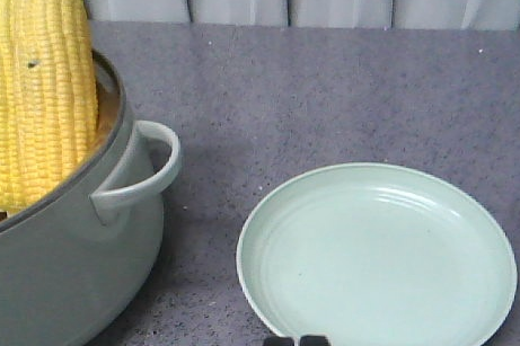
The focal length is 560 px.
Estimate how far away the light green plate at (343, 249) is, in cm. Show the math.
Real size ≈ 19.1 cm
Edge pixels: (257, 206), (497, 326)
Size in pixels = sqrt((497 - 257)^2 + (326 - 206)^2) = 268 px
Distance from the camera = focal length * real size / size in pixels = 560 * 19.1 / 268 = 39.9 cm
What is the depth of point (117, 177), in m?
0.32
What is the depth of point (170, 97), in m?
0.59
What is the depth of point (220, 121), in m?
0.56
